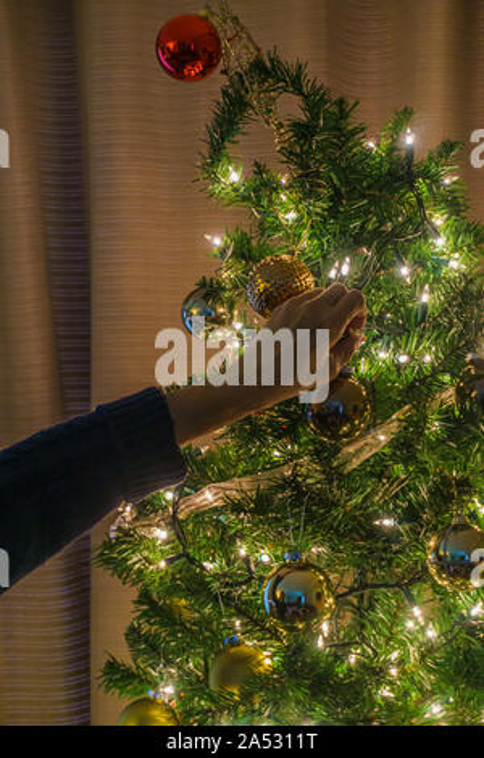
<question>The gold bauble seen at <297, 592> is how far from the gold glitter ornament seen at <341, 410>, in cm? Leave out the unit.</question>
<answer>18.3</answer>
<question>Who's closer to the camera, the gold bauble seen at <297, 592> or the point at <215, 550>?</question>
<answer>gold bauble seen at <297, 592></answer>
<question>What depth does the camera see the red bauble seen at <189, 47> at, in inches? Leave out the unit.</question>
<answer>39.1</answer>
